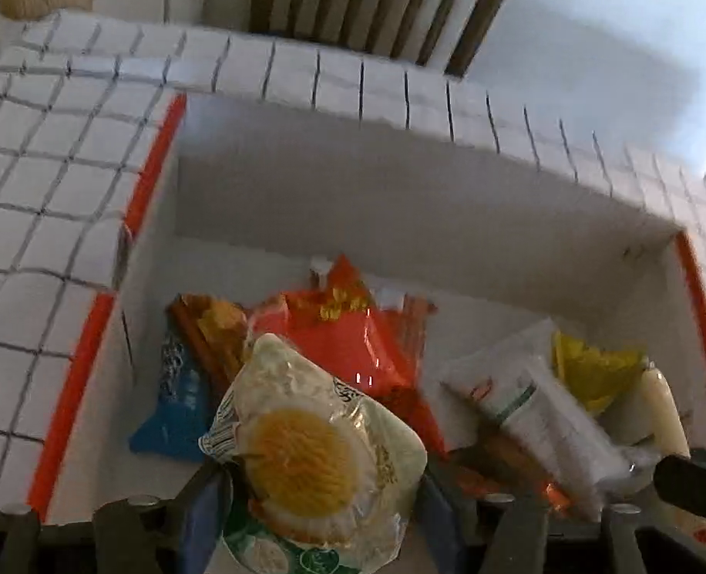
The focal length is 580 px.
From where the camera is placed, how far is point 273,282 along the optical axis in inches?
12.25

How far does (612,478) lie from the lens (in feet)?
0.755

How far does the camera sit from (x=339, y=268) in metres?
0.245

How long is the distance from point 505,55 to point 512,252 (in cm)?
91.4

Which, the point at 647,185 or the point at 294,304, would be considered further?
the point at 647,185

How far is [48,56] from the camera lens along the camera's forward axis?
1.226 ft

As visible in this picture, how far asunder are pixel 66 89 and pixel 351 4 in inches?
29.29

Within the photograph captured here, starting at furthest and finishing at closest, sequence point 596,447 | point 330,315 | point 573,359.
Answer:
point 573,359, point 596,447, point 330,315

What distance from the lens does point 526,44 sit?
104.8cm

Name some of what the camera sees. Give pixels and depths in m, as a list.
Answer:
- white packet (528,407): 0.267 m
- blue packet (173,407): 0.232 m
- orange-red bag (358,330): 0.216 m
- round yellow pastry (312,461): 0.118 m

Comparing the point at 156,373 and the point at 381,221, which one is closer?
the point at 156,373

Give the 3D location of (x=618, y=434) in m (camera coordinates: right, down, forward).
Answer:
(0.149, 0.079, 0.290)

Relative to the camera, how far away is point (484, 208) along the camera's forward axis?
0.287m

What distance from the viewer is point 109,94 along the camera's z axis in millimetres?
367

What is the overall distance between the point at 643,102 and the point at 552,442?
1148 millimetres

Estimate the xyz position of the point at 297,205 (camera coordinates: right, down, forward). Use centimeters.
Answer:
(-2.8, -4.2, 29.2)

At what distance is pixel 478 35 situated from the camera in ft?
2.973

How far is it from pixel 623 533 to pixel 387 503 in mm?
54
